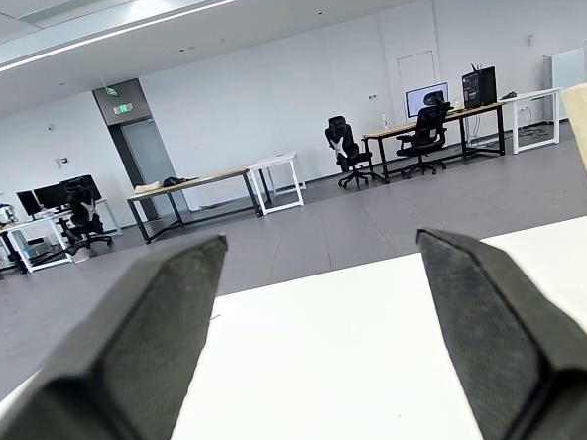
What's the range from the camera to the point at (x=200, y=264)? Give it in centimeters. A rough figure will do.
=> Approximately 8 centimeters
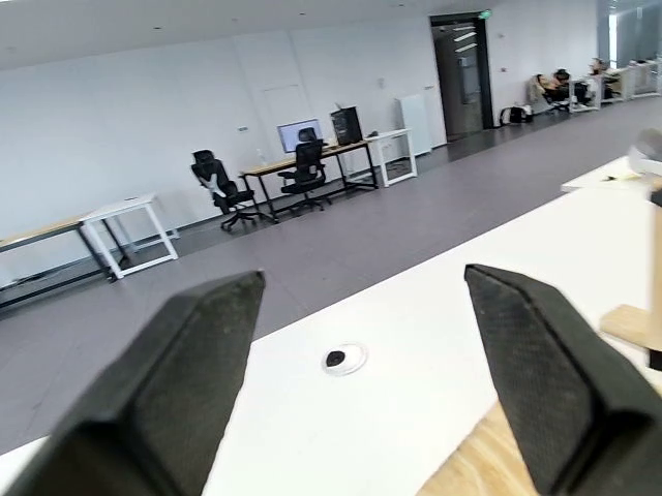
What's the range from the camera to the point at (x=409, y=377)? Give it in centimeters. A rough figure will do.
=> Approximately 37 centimeters
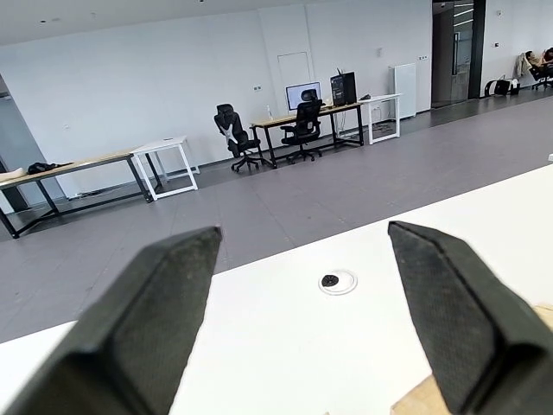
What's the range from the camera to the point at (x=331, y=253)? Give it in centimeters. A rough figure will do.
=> Approximately 49 centimeters
